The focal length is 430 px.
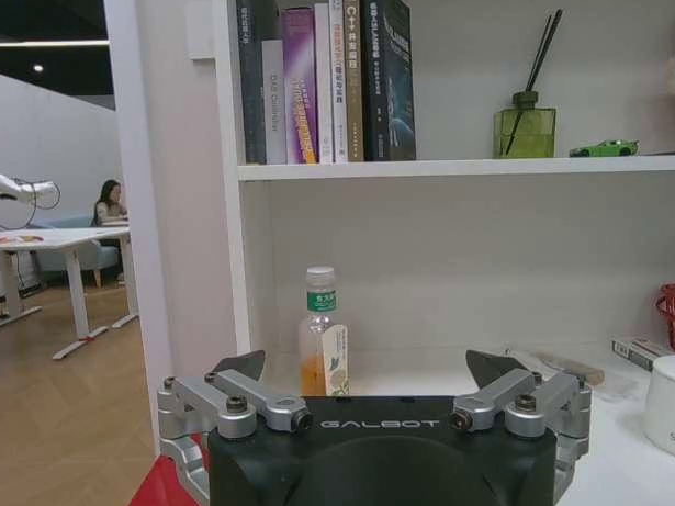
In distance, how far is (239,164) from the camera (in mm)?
551

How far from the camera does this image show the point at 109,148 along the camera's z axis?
5299 mm

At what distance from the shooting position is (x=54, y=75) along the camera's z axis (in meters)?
4.73

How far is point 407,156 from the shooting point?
2.090ft

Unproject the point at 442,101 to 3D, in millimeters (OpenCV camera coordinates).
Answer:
(183, -263, 750)

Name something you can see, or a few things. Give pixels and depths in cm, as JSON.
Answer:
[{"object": "tiny green toy car", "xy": [605, 149], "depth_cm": 53.7}, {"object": "small juice bottle", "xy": [316, 346], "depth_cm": 59.1}]

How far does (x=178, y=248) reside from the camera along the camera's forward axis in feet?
2.63

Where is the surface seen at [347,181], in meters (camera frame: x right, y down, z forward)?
(0.018, -0.128, 0.778)

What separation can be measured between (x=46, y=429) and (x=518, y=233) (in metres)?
2.20

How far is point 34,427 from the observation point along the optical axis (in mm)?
1986

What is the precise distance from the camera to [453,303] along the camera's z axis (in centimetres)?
81.4

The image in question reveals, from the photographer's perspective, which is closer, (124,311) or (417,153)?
(417,153)

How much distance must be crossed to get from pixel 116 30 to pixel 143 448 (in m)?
1.68

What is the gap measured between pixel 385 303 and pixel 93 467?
5.108 feet

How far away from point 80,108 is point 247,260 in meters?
5.34

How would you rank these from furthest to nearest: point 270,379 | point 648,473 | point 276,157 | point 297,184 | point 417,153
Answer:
point 297,184
point 270,379
point 417,153
point 276,157
point 648,473

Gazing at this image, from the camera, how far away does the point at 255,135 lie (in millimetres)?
597
